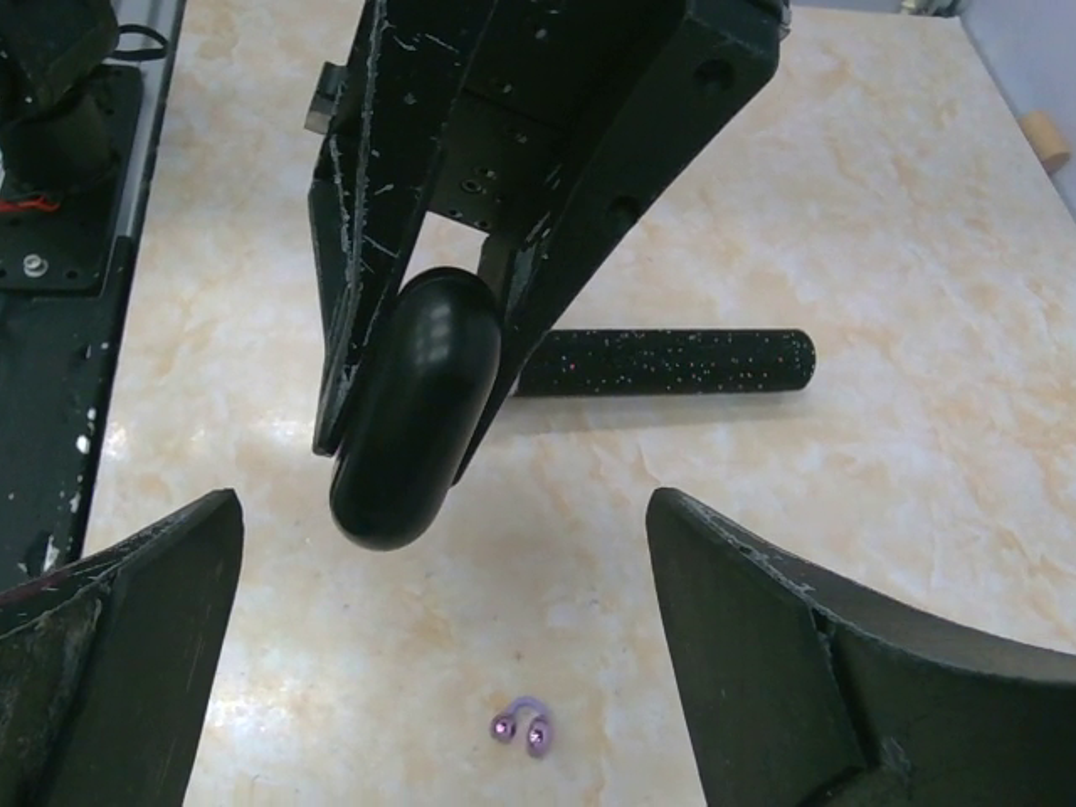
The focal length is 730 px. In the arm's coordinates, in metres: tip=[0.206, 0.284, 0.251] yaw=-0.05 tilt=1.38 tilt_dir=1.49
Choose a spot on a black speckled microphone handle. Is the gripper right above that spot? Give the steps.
Black speckled microphone handle: pixel (585, 362)
Spot straight below the gripper: (382, 687)
Offset right in the picture ~ 0.106 m
Offset up in the picture ~ 0.171 m
Picture right, in the arm's axes = (cos(yaw), sin(yaw)) = (cos(-0.05), sin(-0.05)) = (0.999, -0.050)
Picture up, in the arm's axes = (-sin(yaw), cos(yaw)) = (0.050, 0.999)
Move = offset right * picture right + offset up * picture up = 0.106 * (0.999, -0.050) + 0.171 * (0.050, 0.999) = (0.114, 0.166) m
Target = tip + move = (0.206, 0.284) + (0.114, 0.166) = (0.320, 0.450) m
Length of the move = sqrt(0.114**2 + 0.166**2) = 0.201 m
Lined up (within 0.02 m)? 0.201 >= 0.02, so no
